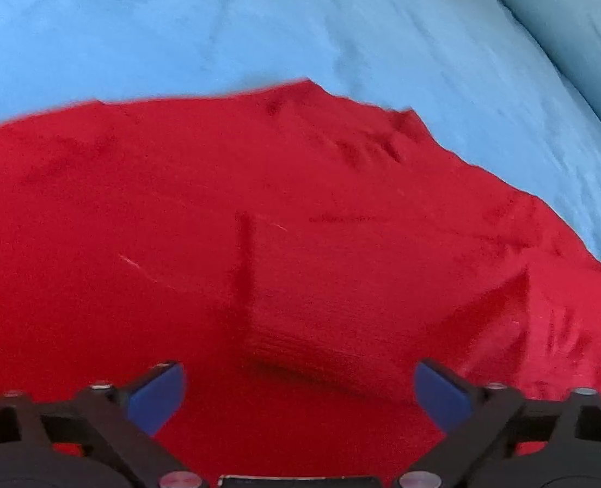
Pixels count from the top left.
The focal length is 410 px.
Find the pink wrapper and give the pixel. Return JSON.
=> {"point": null}
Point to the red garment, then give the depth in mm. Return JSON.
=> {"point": [142, 233], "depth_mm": 177}
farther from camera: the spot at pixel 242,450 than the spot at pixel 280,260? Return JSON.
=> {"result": false}
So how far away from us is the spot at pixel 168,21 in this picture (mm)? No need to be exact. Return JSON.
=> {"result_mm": 283}
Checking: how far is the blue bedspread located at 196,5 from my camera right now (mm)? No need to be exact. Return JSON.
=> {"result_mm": 309}
